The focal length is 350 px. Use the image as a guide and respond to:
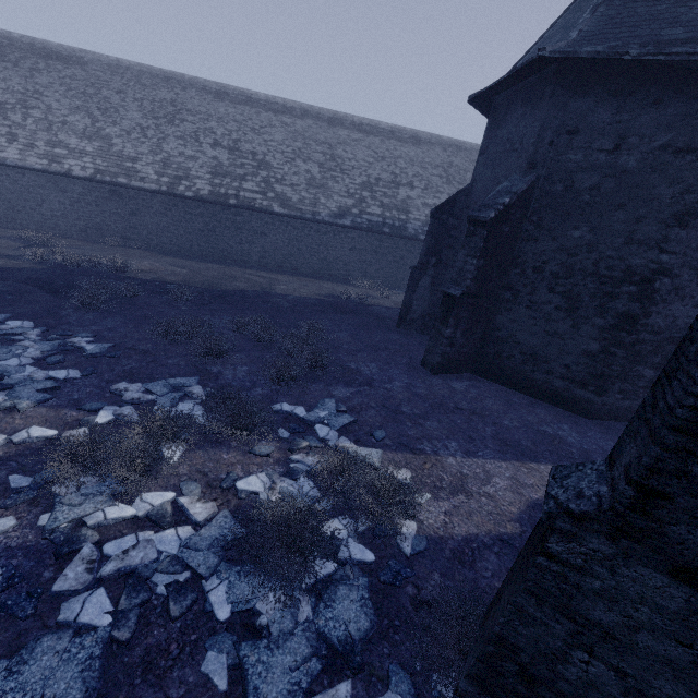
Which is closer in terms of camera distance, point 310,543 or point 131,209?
point 310,543

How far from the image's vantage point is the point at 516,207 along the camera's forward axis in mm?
8219

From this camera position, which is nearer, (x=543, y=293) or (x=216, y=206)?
(x=543, y=293)

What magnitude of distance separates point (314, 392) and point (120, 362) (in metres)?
4.01

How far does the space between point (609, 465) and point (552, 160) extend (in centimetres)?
799

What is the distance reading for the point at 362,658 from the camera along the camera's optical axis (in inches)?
124

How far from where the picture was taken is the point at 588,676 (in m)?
2.30

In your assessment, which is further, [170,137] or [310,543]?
[170,137]

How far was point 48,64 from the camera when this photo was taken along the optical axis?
18422mm

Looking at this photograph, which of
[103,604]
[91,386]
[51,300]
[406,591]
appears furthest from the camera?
[51,300]

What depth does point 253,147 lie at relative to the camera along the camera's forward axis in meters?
19.2

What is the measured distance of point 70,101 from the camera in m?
17.7

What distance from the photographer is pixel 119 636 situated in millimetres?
2955

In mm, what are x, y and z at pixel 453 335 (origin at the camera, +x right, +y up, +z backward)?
(2721, 356, -9117)

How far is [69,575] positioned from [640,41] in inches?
461

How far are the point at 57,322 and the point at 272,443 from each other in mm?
6661

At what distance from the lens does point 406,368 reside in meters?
9.52

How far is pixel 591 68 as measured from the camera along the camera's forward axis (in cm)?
716

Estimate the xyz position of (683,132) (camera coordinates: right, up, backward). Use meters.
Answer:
(6.37, 4.12, -6.65)

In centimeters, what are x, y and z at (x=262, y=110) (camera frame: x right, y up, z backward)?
(-515, 1416, -2073)

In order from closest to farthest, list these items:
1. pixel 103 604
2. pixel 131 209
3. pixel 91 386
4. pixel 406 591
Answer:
pixel 103 604 → pixel 406 591 → pixel 91 386 → pixel 131 209

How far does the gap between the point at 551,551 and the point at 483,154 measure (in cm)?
1103

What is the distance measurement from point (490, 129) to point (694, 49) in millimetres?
4651
